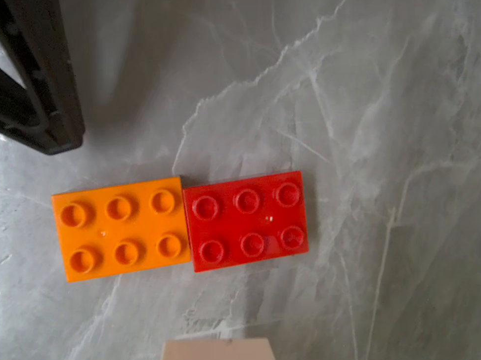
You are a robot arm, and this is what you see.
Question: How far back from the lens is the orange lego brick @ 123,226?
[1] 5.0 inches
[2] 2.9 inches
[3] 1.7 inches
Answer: [1]

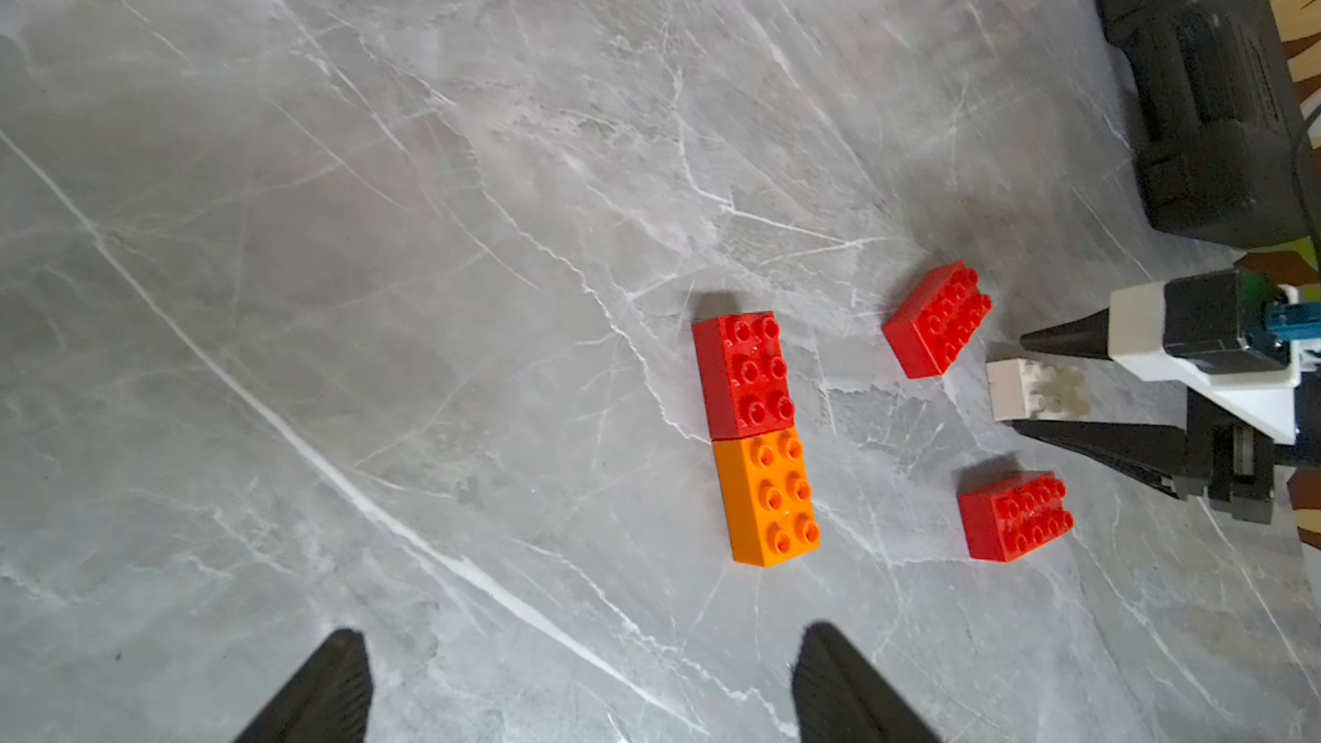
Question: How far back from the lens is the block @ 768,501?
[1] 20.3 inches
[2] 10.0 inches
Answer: [2]

